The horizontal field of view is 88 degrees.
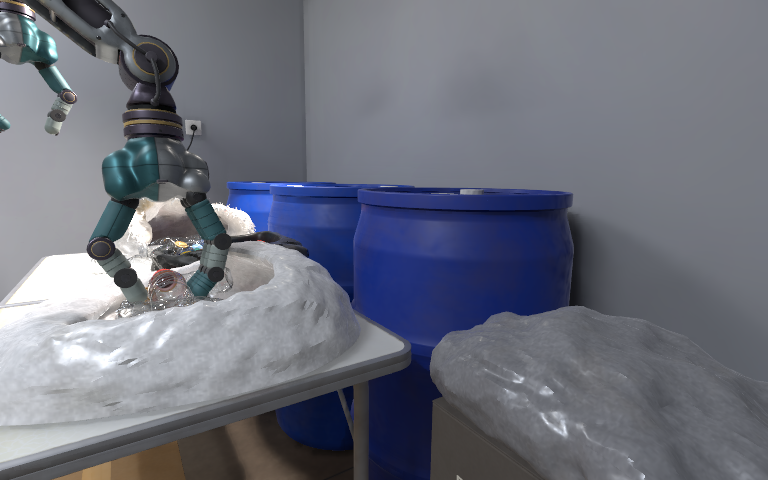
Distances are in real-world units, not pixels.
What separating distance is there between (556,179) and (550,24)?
45.3cm

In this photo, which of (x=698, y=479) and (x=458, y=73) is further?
(x=458, y=73)

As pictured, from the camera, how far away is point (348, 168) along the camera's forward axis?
227.1cm

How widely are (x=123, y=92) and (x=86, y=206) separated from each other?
2.114 feet

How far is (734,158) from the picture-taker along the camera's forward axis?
33.30 inches

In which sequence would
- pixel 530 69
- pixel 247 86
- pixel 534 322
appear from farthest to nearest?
1. pixel 247 86
2. pixel 530 69
3. pixel 534 322

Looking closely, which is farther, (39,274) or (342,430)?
(342,430)

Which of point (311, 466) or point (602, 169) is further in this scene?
point (311, 466)

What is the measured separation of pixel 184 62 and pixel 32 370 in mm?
2324

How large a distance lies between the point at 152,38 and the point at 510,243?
0.715 metres

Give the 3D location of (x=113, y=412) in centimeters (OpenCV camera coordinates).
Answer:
(-29.2, 18.6, 43.1)

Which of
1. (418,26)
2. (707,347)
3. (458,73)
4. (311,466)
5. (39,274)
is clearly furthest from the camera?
(418,26)

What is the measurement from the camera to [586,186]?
3.672ft

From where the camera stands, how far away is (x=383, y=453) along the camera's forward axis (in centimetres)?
95.0

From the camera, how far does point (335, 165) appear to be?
240.4cm

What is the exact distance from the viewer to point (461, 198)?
79.5 cm

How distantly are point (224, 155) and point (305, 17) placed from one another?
1049 mm

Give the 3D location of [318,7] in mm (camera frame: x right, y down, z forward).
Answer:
(-399, -1417, 2430)

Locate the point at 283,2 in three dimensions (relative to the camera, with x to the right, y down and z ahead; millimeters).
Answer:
(-640, -1513, 2542)

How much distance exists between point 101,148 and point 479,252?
222.2 centimetres

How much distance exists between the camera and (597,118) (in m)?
1.079

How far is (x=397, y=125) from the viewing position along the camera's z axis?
6.053ft

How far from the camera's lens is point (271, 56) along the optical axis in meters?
2.547
